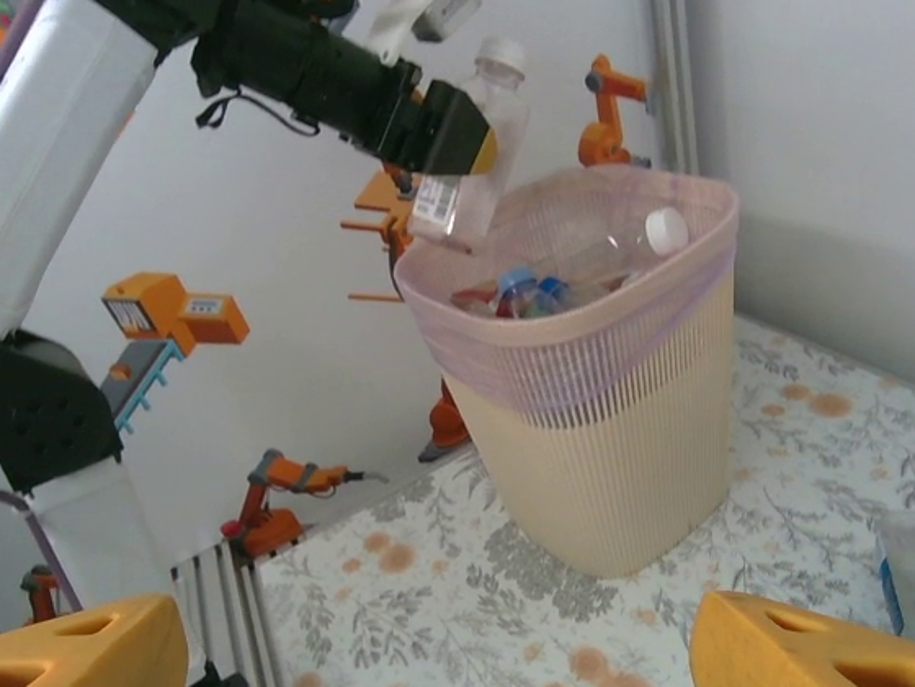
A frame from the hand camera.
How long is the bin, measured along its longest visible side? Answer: Roughly 0.357 m at its longest.
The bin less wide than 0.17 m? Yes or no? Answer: no
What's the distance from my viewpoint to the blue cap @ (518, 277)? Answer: It's roughly 0.539 m from the lens.
